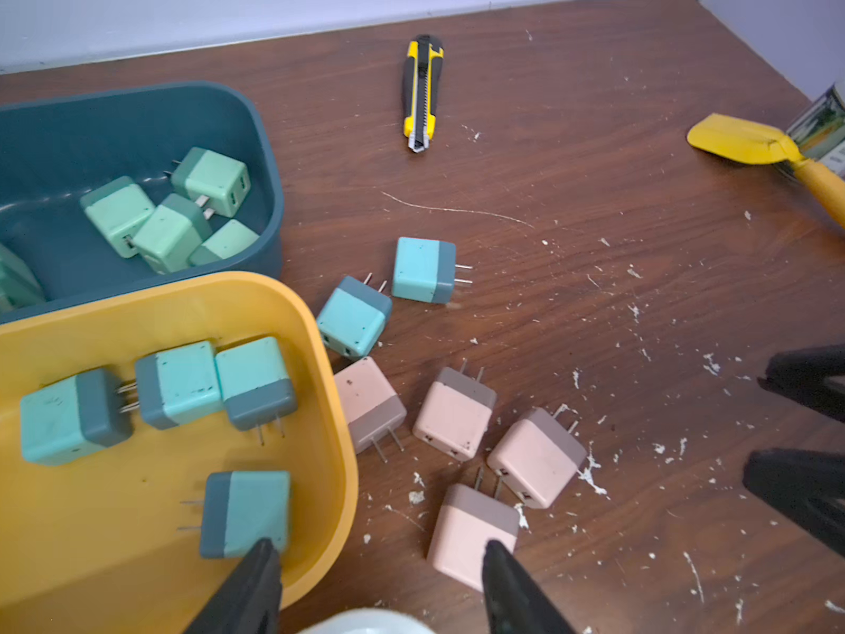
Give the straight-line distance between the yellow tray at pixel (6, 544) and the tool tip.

23.6 cm

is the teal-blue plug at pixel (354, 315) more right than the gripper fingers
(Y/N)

N

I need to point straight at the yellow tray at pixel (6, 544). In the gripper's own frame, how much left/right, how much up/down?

20.6 cm left, 9.4 cm down

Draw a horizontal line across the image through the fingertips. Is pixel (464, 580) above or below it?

below

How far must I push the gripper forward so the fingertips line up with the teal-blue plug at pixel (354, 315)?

16.4 cm

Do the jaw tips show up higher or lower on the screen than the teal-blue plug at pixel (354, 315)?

lower

